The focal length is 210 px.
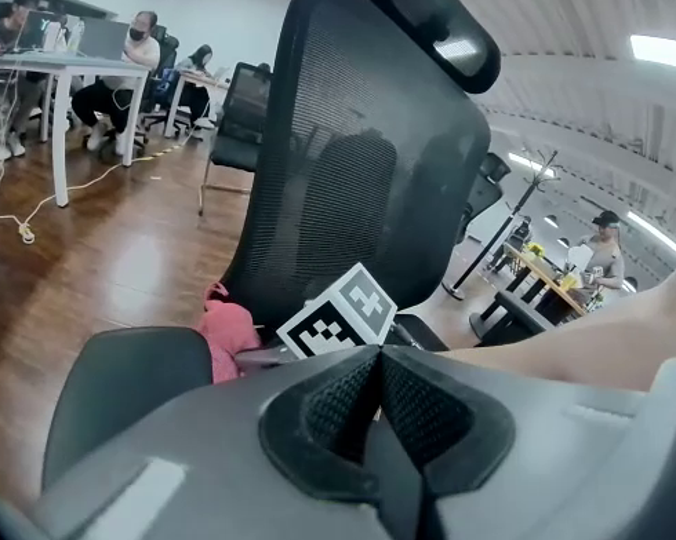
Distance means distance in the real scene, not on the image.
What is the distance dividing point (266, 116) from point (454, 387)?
0.28m

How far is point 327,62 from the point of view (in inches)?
7.20

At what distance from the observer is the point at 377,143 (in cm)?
25.4

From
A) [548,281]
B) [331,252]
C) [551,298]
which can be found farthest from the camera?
[551,298]

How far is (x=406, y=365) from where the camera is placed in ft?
0.28

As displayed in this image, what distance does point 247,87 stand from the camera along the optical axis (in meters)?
1.05

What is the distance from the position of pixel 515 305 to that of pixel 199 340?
458 mm

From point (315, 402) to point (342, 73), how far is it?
316mm

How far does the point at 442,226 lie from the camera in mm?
379

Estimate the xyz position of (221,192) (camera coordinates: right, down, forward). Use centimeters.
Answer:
(-91.2, -57.4, 147.0)

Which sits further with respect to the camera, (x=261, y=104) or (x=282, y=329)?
(x=261, y=104)

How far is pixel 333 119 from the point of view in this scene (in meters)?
0.22

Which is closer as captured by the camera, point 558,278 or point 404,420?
point 404,420

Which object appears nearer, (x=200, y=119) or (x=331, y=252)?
(x=331, y=252)

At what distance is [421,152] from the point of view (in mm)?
289

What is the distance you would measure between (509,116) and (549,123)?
0.82 meters

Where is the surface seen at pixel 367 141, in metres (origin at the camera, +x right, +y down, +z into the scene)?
(0.036, -0.174, 0.247)

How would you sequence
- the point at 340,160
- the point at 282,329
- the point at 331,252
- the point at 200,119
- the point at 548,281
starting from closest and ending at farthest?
the point at 282,329 < the point at 340,160 < the point at 331,252 < the point at 548,281 < the point at 200,119

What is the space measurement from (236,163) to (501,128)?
4.29m

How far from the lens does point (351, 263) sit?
327mm

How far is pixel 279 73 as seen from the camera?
0.18 meters

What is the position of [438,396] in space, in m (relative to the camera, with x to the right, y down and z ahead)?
(0.036, 0.049, 0.067)

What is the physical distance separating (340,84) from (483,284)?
2.92 meters
